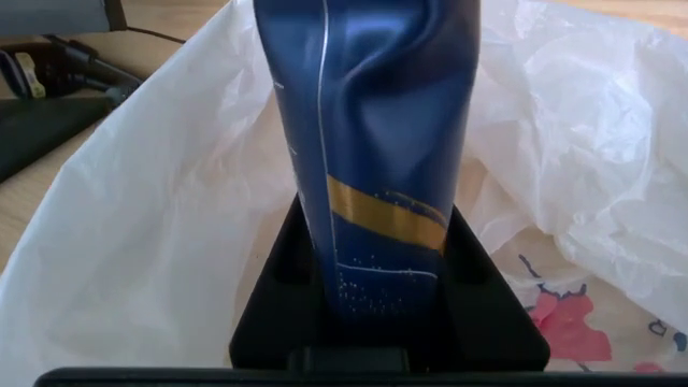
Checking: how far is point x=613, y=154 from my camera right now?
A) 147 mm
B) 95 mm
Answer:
A)
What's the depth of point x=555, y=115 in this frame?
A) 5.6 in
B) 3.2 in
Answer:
A)
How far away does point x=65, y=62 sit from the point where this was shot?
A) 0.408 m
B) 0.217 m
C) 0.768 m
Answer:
A)
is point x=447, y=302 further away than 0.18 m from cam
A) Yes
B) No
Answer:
B)
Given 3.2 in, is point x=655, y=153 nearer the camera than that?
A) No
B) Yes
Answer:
A)
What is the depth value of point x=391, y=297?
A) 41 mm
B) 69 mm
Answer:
B)
